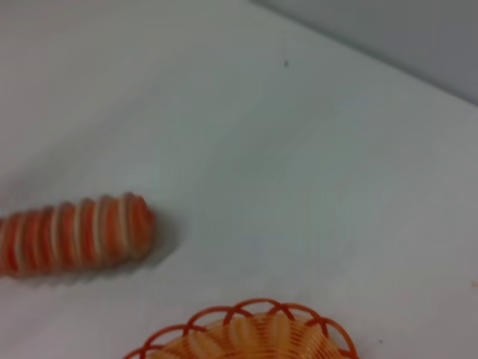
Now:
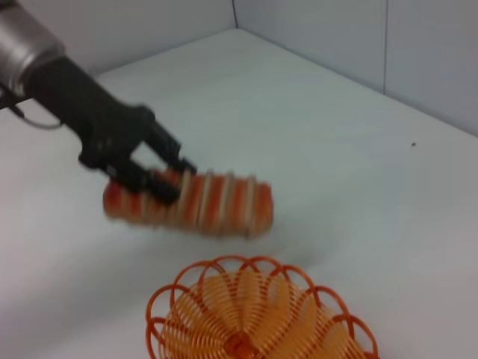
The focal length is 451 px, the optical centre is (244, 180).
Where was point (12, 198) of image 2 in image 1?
out of view
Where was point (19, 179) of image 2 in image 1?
out of view
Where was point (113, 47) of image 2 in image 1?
out of view
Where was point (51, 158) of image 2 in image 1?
out of view
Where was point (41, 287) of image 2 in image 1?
out of view
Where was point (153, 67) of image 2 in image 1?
out of view
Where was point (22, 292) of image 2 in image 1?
out of view
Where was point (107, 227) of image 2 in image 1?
out of view
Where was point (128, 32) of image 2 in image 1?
out of view
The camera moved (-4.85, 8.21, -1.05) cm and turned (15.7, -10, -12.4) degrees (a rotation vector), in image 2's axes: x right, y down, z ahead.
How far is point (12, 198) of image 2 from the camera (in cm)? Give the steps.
In image 1: out of view, so can't triangulate
Depth ≈ 54.8 cm
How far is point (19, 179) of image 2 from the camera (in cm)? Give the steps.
In image 1: out of view, so can't triangulate
Depth ≈ 57.9 cm
